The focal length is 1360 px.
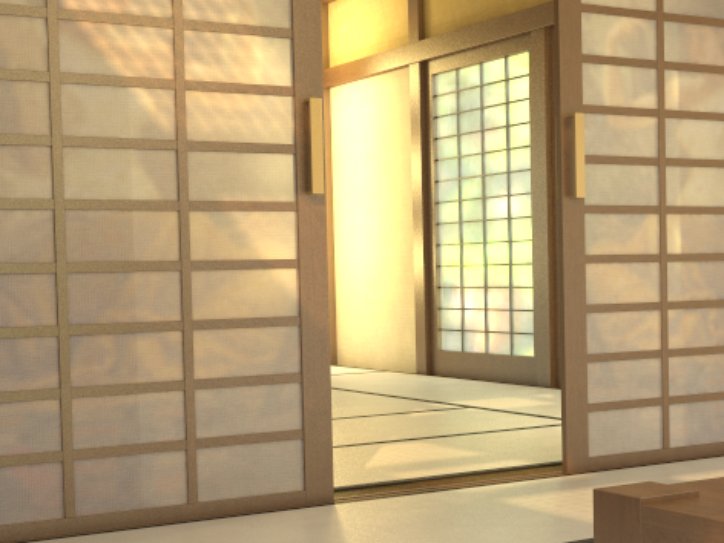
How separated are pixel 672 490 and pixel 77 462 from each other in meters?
2.20

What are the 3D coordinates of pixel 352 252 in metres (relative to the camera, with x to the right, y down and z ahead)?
(-0.07, -0.15, 10.79)

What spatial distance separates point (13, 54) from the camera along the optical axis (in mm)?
3943

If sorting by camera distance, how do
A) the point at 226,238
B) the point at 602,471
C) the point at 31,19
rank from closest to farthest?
the point at 31,19, the point at 226,238, the point at 602,471

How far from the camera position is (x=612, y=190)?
495cm

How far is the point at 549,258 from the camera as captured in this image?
330 inches

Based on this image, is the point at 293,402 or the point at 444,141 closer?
the point at 293,402

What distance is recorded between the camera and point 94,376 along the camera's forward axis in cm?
404

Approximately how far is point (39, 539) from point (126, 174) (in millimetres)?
1082

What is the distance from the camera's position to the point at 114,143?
4069mm

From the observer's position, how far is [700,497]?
2254mm

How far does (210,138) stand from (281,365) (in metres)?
0.74

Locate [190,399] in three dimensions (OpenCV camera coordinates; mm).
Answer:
(-515, 389, 4165)

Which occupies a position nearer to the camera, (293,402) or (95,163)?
(95,163)

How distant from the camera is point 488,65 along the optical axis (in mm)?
9062

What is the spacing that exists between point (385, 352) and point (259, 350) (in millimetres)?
6088

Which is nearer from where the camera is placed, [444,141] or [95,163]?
[95,163]

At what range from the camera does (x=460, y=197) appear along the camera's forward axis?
9399 mm

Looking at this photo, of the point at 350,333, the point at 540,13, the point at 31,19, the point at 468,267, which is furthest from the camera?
the point at 350,333

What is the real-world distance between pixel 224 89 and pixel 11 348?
1.01m

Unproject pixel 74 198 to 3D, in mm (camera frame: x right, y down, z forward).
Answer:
(-822, -207, 4016)

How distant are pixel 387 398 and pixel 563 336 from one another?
3.21 m

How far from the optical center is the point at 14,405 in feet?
12.9
